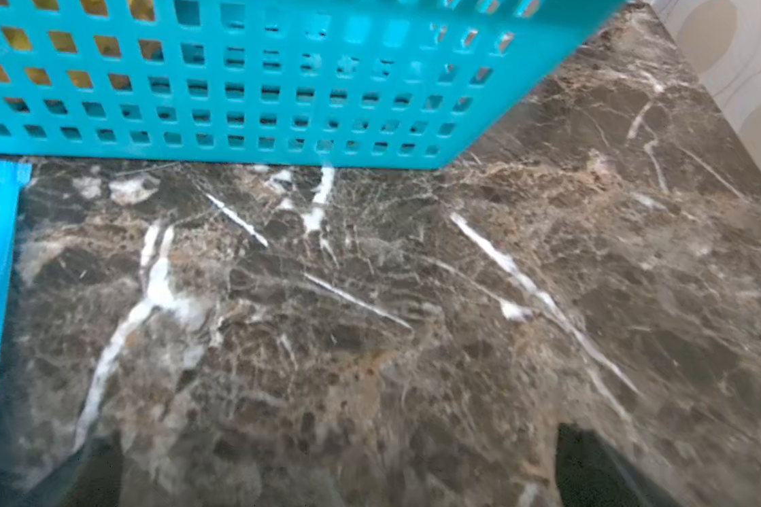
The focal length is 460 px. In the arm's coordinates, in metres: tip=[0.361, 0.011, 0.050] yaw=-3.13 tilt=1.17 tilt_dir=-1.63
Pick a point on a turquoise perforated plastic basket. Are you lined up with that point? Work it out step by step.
Turquoise perforated plastic basket: at (353, 65)
Going straight down, the gripper lands at: (317, 492)
Offset right in the image ≈ -0.003 m
Offset up in the image ≈ 0.094 m
Image right, in the arm's axes = (cos(yaw), sin(yaw)) = (cos(-3.13), sin(-3.13)) = (-1.000, -0.012)
Image up, in the arm's axes = (-sin(yaw), cos(yaw)) = (0.012, -1.000)
Move = offset right × image right + offset up × image up = -0.003 × (-1.000, -0.012) + 0.094 × (0.012, -1.000) = (0.004, -0.094) m
Goal = tip + move = (0.361, 0.011) + (0.004, -0.094) = (0.365, -0.083) m
Length of the move = √(0.004² + (-0.094)²) = 0.094 m
Lined up (within 0.02 m)? 0.094 ≥ 0.02, so no
